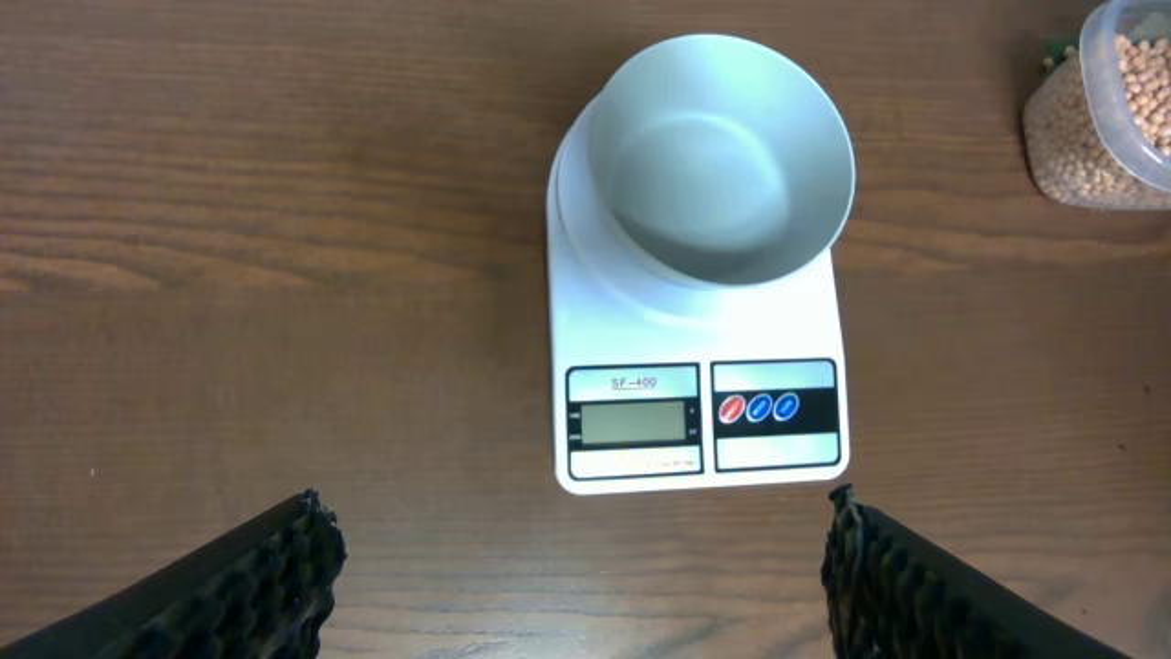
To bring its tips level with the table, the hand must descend 0.21 m.
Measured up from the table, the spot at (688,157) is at 0.04 m.
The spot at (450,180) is 0.00 m above the table.
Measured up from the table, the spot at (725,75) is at 0.07 m.
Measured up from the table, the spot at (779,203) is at 0.04 m.
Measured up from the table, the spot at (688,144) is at 0.04 m.
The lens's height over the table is 0.31 m.
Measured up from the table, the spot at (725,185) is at 0.04 m.
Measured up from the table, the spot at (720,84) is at 0.07 m.
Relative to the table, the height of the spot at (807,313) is 0.02 m.
